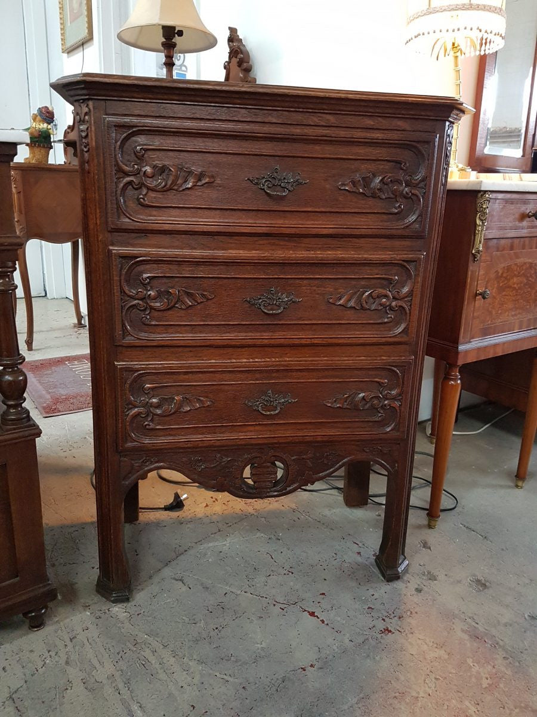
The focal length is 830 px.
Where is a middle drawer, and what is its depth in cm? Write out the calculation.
Location: (261, 299)
Endpoints: (117, 299), (417, 294)
Size in pixels = √((417 − 117)² + (299 − 294)²) = 300 px
Actual size ≈ 60.5 cm
Depth = focal length × actual size / size in pixels = 830 × 60.5 / 300 = 167.4 cm
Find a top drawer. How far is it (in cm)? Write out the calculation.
Location: (266, 181)
Endpoints: (108, 175), (429, 187)
Size in pixels = √((429 − 108)² + (187 − 175)²) = 321 px
Actual size ≈ 62.1 cm
Depth = focal length × actual size / size in pixels = 830 × 62.1 / 321 = 160.6 cm
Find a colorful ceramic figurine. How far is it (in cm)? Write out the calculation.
Location: (40, 135)
Endpoints: (36, 162), (46, 106)
Size in pixels = √((46 − 36)² + (162 − 106)²) = 57 px
Actual size ≈ 23.4 cm
Depth = focal length × actual size / size in pixels = 830 × 23.4 / 57 = 340.7 cm
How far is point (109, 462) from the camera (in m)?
1.711
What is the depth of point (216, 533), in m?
2.061
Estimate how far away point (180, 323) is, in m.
1.651
